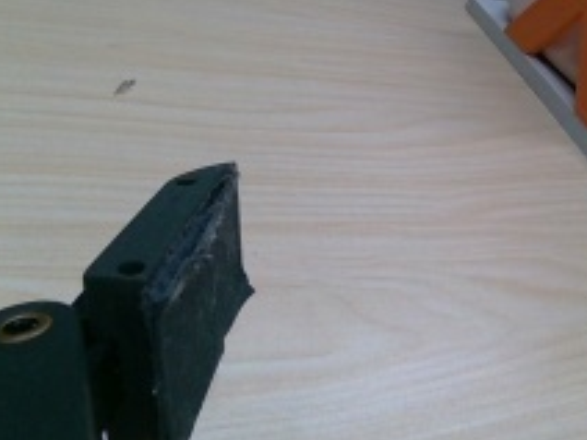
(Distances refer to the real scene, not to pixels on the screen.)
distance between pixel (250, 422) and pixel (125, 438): 98 millimeters
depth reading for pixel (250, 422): 173 millimeters
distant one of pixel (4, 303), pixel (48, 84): pixel (48, 84)
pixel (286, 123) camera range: 288 millimeters
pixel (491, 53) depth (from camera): 400 millimeters
